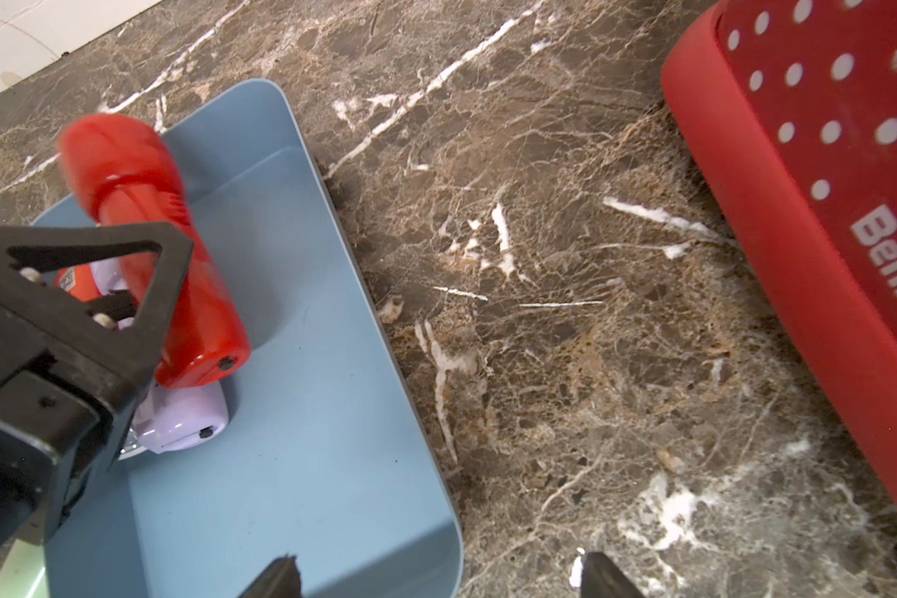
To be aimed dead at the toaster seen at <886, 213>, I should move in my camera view up.
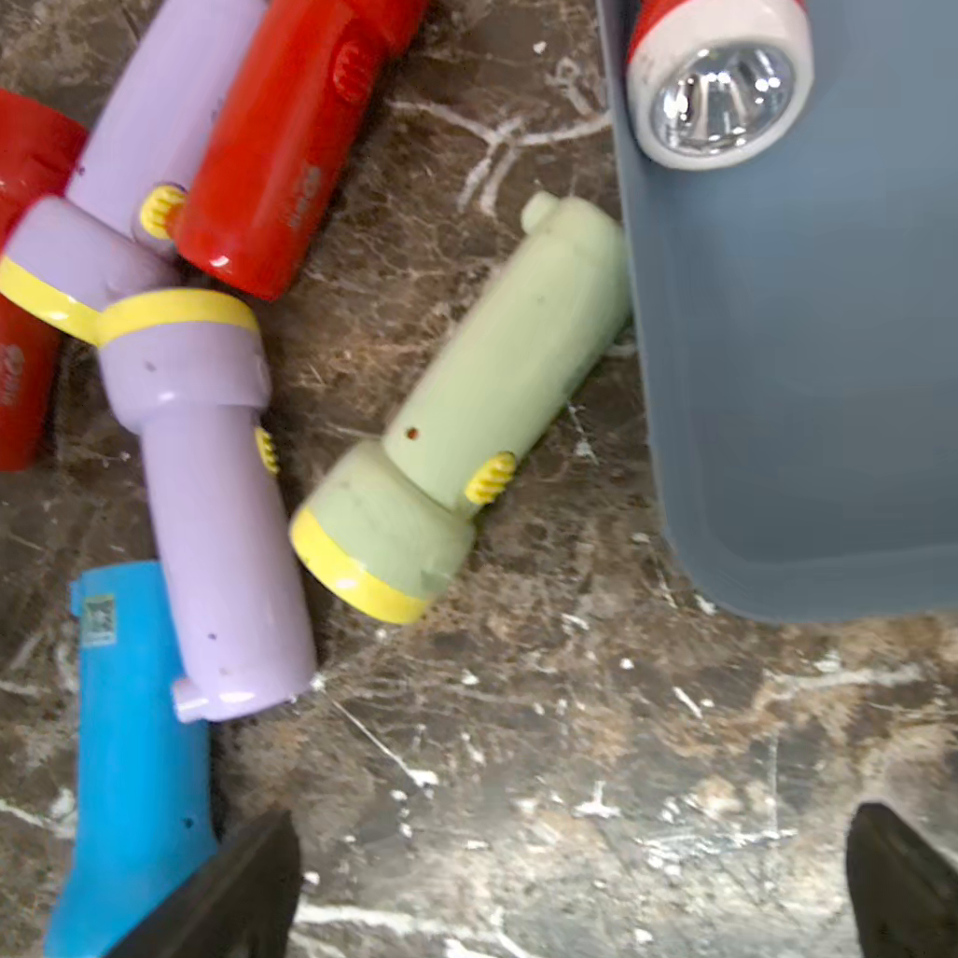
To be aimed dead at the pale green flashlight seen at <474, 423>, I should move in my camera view up.
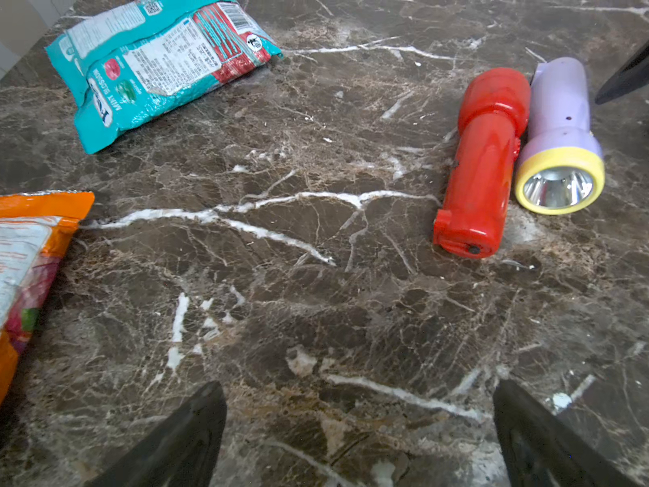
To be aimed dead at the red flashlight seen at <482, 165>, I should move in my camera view up.
